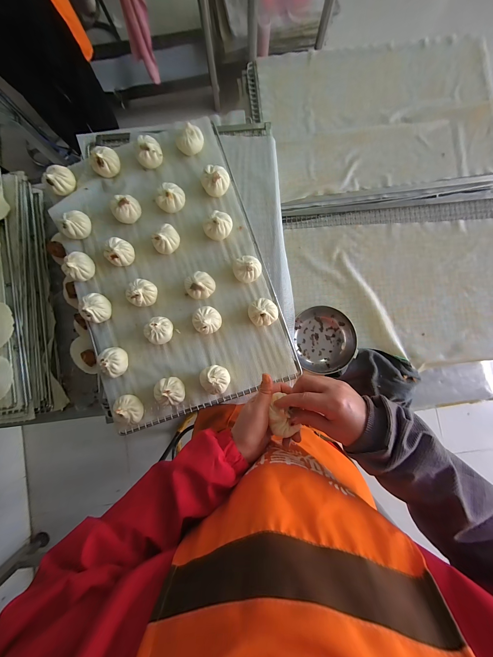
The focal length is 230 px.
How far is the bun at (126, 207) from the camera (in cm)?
46.2
